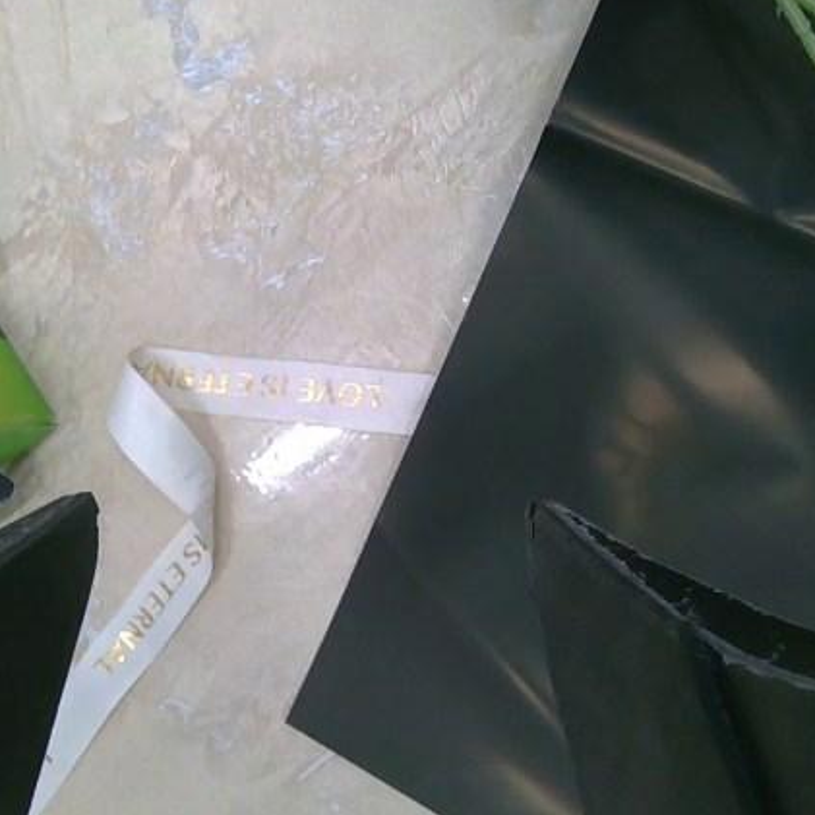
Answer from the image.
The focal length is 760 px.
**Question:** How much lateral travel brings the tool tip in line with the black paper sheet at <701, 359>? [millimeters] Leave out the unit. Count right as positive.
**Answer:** 138

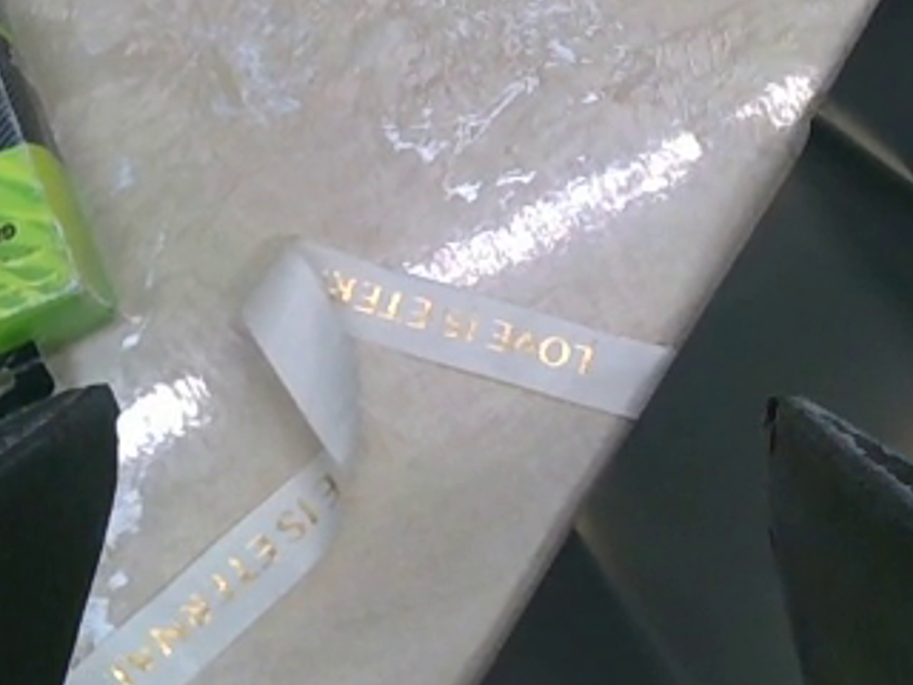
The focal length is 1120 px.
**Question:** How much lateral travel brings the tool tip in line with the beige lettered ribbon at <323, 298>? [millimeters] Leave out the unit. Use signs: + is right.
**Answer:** -42

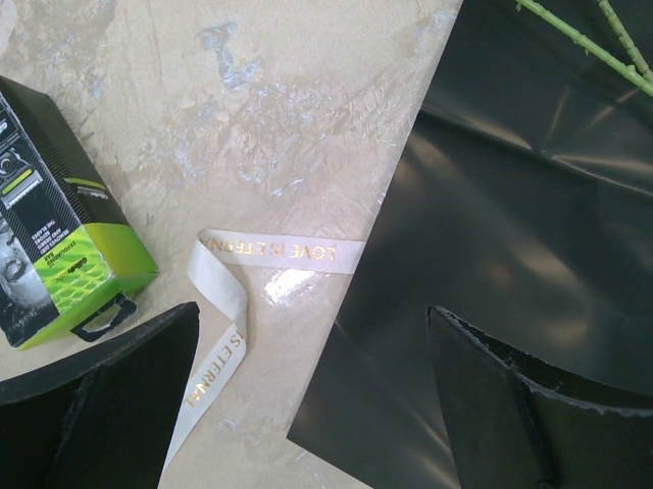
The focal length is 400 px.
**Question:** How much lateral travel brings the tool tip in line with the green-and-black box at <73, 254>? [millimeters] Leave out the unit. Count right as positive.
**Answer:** -169

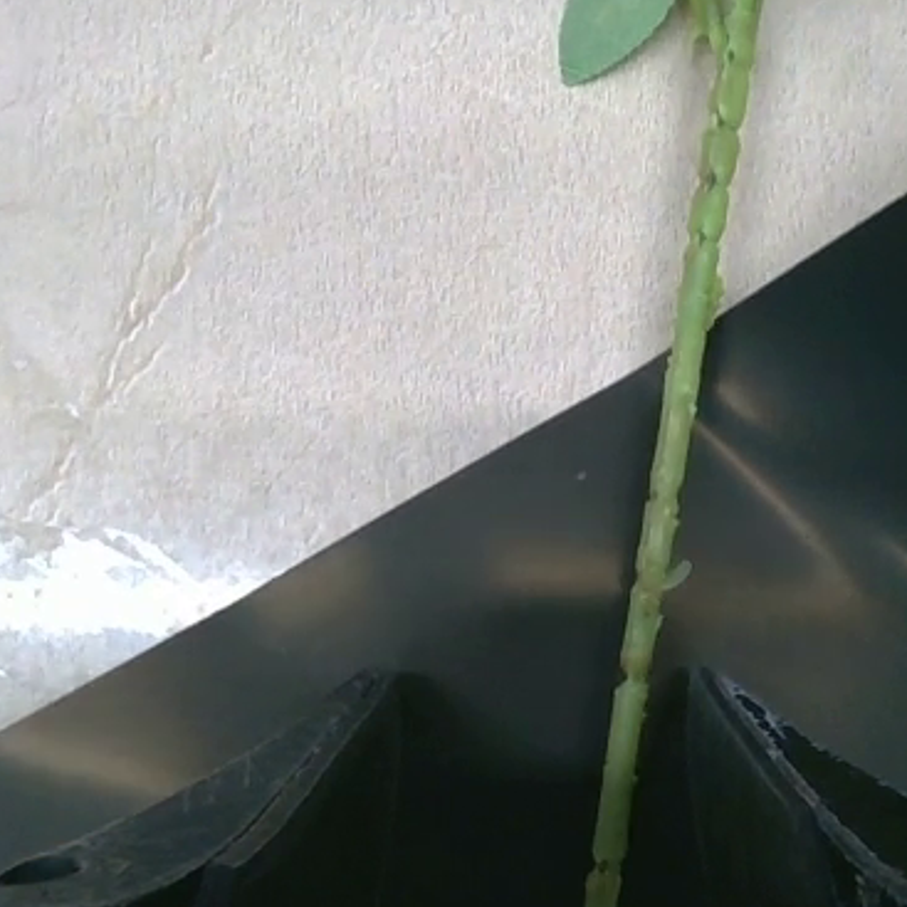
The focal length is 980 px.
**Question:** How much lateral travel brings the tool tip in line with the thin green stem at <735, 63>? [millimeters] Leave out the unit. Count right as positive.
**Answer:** 29

